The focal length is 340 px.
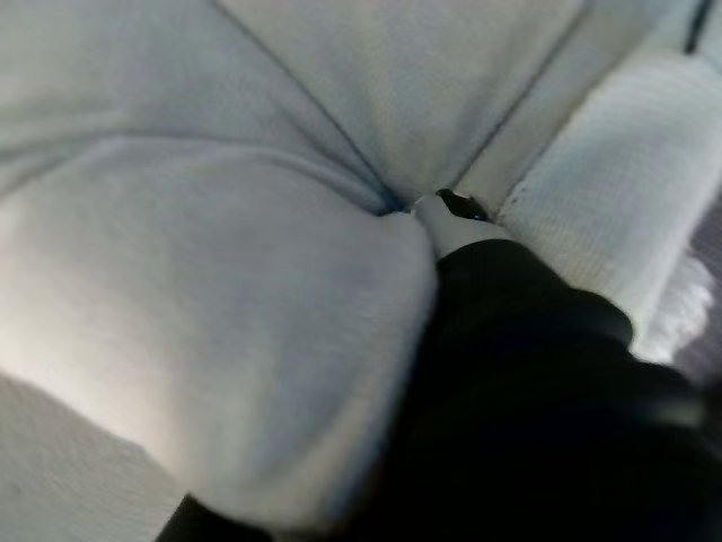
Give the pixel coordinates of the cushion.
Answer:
(227, 226)

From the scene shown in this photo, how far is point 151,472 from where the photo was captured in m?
0.468

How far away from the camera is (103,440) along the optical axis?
431 mm
